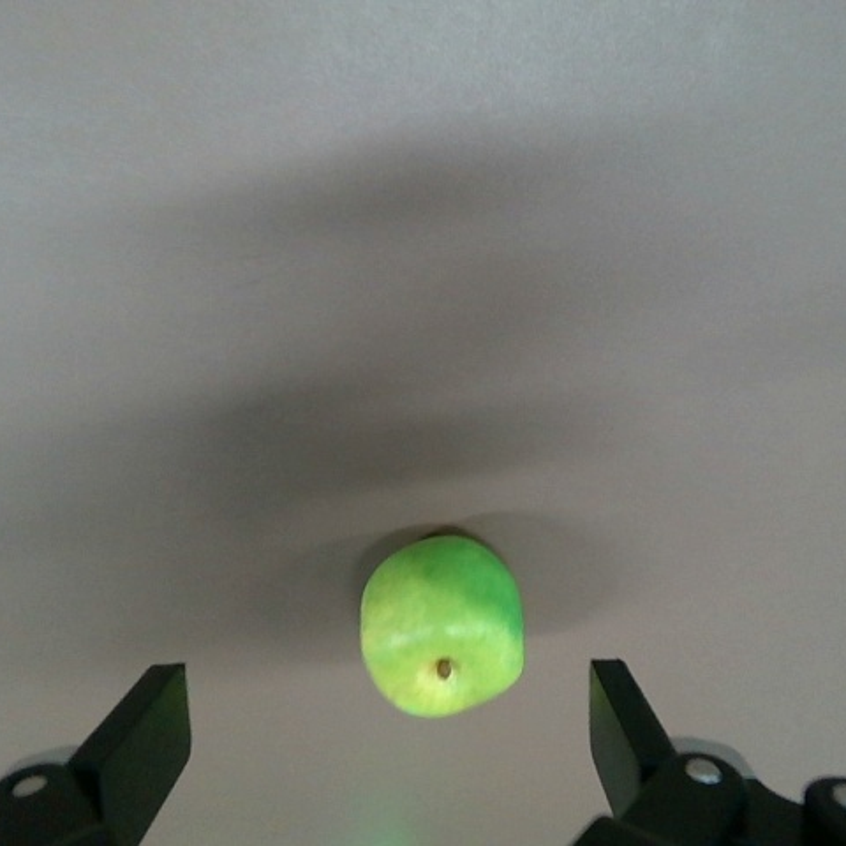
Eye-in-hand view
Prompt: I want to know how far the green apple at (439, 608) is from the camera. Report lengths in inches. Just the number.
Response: 12

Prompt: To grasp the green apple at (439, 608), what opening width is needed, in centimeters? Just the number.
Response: 7

